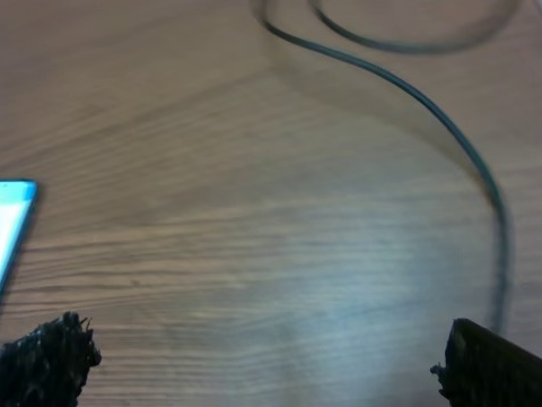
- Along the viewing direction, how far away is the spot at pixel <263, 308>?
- roughly 22 cm
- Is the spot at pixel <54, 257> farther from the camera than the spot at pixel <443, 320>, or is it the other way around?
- the spot at pixel <54, 257>
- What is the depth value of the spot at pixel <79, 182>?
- roughly 30 cm
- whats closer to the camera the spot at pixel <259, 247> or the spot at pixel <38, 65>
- the spot at pixel <259, 247>
